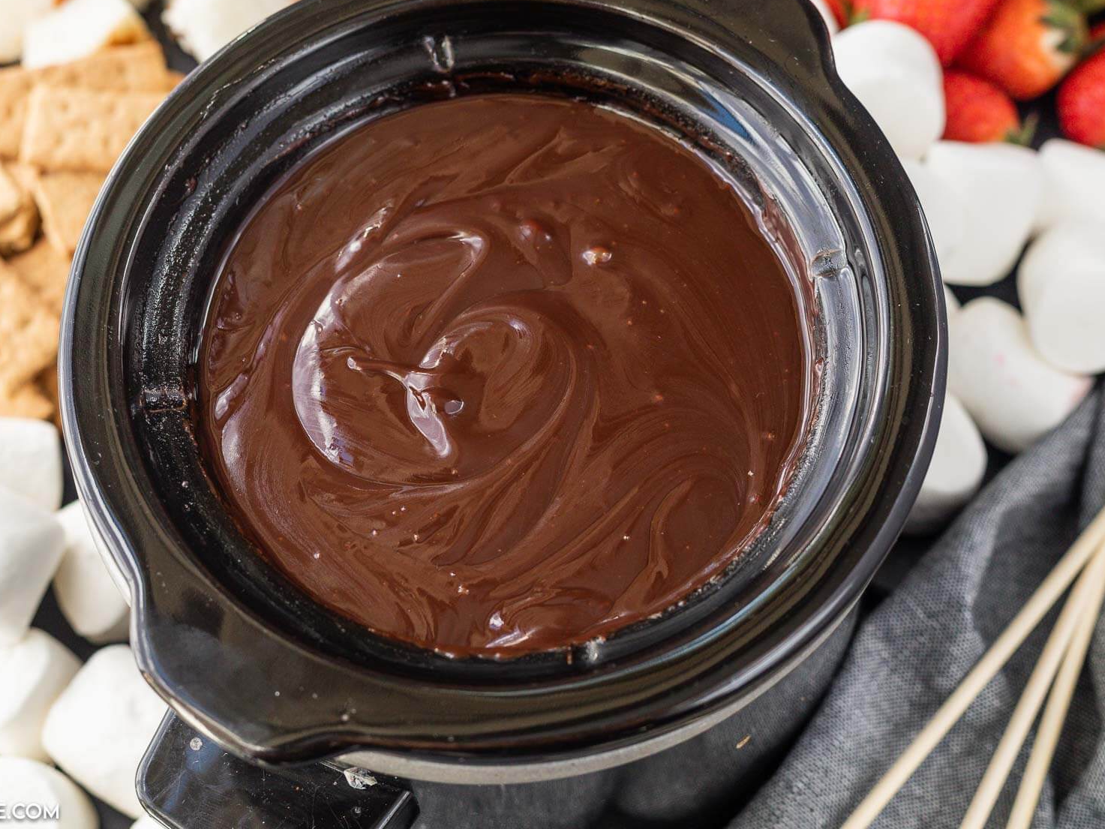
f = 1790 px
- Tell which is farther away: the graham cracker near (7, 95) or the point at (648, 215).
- The graham cracker near (7, 95) is further away.
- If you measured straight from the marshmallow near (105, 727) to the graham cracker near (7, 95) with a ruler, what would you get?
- Best guess: 18.9 centimeters.
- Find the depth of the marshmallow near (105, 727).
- Approximately 44.3 centimeters.
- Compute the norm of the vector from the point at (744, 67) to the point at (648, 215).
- About 3.7 centimeters apart.
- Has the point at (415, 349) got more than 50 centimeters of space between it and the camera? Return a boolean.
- False
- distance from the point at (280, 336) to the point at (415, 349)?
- Estimated: 2.8 centimeters.
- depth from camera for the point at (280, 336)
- 36.9 centimeters or so.
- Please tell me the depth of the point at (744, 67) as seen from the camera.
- It's 36.9 centimeters away.
